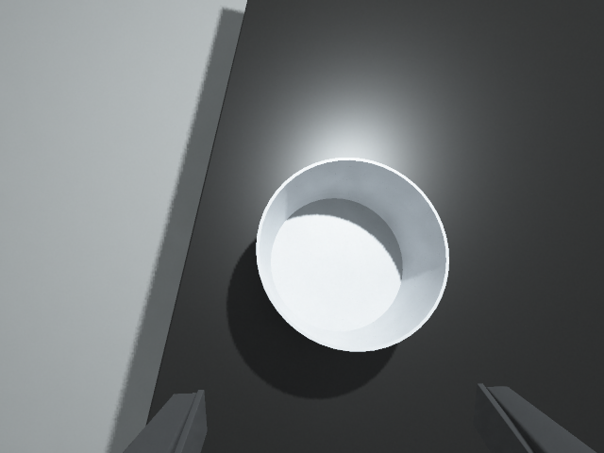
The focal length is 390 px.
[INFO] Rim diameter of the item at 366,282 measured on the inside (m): 0.192
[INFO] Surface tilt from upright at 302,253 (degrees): 90
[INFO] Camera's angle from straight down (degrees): 16
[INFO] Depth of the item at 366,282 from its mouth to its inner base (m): 0.083
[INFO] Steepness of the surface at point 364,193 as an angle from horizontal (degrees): 78
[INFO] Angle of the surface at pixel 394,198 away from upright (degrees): 10
